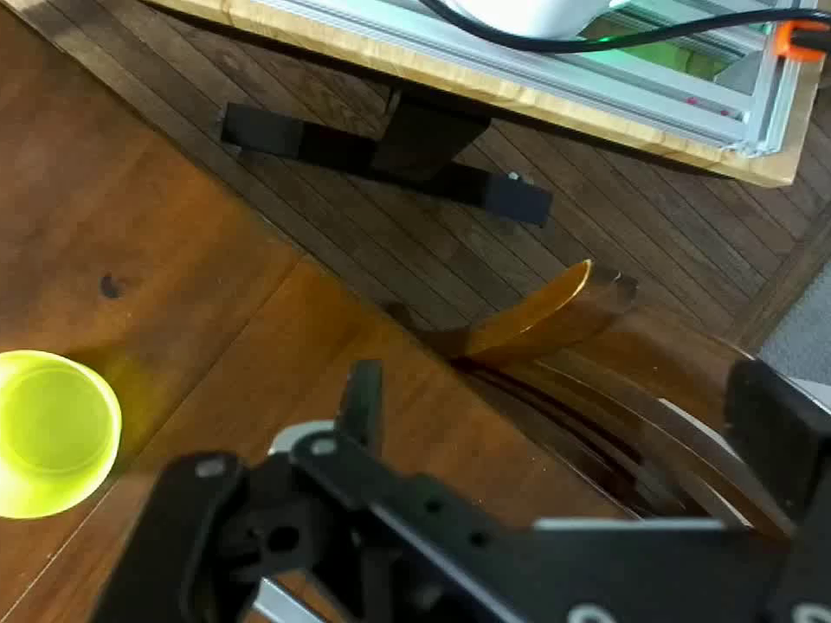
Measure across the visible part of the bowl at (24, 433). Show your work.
Real size ≈ 12.1 cm
Edges: (7, 519), (40, 351)
Size in the image = √((40 − 7)² + (519 − 351)²) = 171 px
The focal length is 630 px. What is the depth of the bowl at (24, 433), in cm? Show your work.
Depth = focal length × real size / size in the image = 630 × 12.1 / 171 = 44.6 cm
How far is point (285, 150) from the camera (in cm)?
116.3
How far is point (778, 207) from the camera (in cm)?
145.4
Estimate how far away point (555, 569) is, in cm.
7.8
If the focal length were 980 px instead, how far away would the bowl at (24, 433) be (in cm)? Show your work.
Depth = focal length × real size / size in the image = 980 × 12.1 / 171 = 69.3 cm
